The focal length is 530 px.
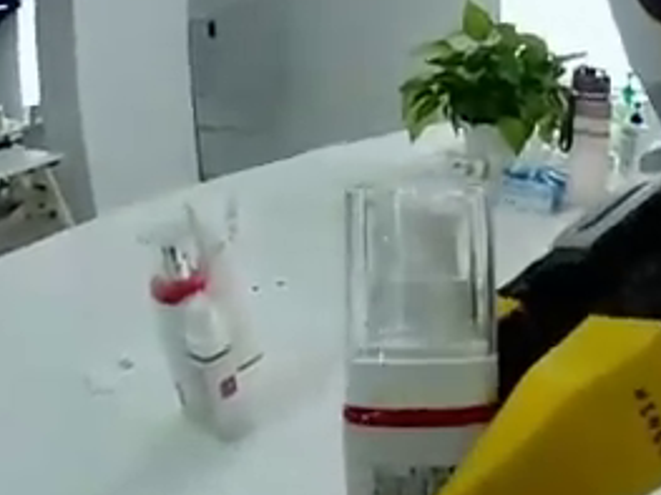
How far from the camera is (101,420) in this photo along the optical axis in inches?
17.11

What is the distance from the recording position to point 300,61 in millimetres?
3110

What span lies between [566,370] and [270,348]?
1.562 ft

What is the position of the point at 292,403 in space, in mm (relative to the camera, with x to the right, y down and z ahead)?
(-35, 133, 445)

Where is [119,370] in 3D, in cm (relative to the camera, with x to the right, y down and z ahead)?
(-22.2, 12.1, 51.0)

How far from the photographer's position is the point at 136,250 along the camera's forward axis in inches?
33.12

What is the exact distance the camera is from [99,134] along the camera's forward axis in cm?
252.4

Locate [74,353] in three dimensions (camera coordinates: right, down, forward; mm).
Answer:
(-297, 111, 549)

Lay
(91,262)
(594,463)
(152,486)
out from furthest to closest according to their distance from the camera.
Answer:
(91,262)
(152,486)
(594,463)

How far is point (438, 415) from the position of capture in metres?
0.08

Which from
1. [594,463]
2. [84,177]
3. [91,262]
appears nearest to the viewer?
[594,463]

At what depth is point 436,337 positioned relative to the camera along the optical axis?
0.281ft

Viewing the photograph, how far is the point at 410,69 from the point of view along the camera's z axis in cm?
267.7

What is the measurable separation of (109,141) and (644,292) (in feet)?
9.33

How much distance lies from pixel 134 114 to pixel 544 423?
114.10 inches

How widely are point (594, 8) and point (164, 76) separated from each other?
7.197 feet

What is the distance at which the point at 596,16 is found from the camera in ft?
6.63

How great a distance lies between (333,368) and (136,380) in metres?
0.20

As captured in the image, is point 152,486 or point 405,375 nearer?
point 405,375

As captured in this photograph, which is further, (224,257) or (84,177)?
(84,177)

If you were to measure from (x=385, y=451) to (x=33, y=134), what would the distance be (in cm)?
448.3

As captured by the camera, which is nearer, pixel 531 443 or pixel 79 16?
pixel 531 443

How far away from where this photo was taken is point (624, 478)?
0.217ft
